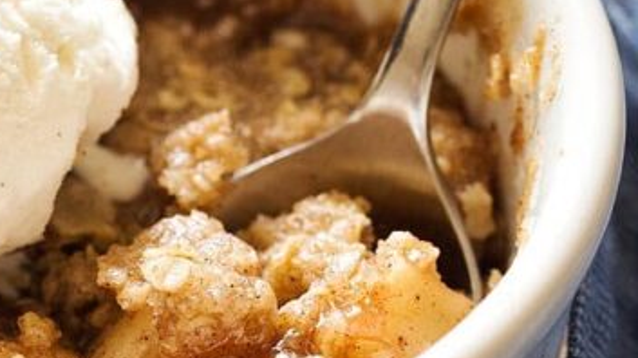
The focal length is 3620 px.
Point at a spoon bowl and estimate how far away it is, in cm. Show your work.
Position in the image: (371, 176)
Edge pixels: (246, 167), (461, 212)
Apparent size = √((461 − 246)² + (212 − 167)²) = 220 px
Real size ≈ 2.2 cm
Depth = focal length × real size / apparent size = 3620 × 2.2 / 220 = 36.2 cm
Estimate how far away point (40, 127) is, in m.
0.346
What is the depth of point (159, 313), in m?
0.337
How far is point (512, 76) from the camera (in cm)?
35.8
